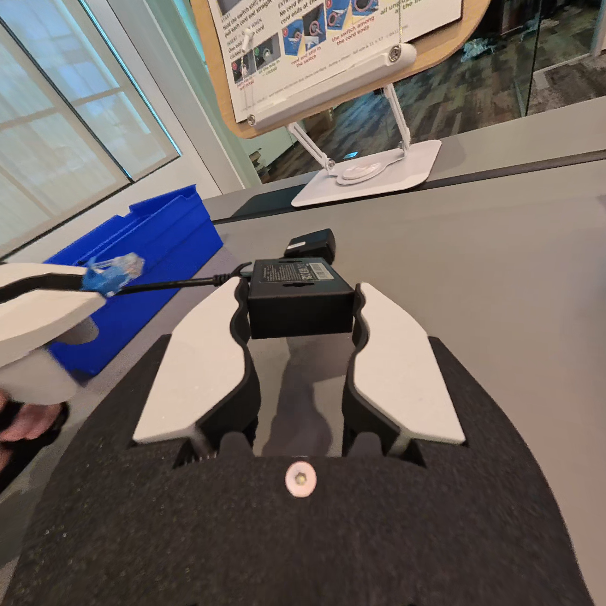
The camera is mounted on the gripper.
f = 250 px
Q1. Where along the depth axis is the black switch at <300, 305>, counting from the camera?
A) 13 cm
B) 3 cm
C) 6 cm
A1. A

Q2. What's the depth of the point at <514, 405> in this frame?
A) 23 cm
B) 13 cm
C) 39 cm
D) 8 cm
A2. B

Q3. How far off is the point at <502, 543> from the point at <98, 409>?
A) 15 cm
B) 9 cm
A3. B

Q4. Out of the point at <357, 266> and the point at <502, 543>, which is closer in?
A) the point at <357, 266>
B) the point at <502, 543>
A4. B

